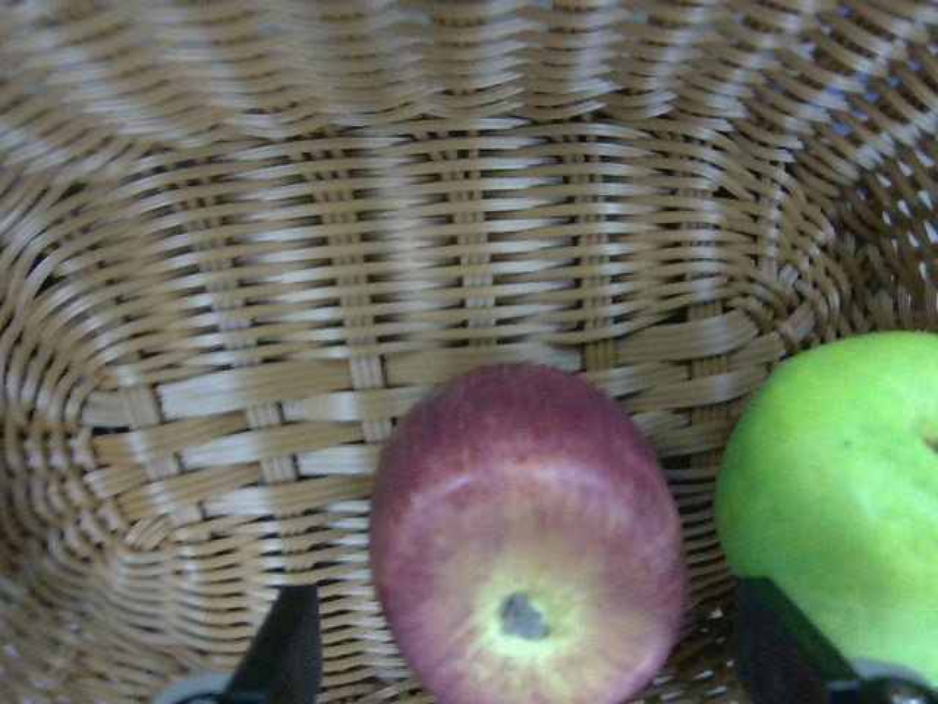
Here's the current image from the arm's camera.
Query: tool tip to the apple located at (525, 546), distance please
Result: Around 3.0cm
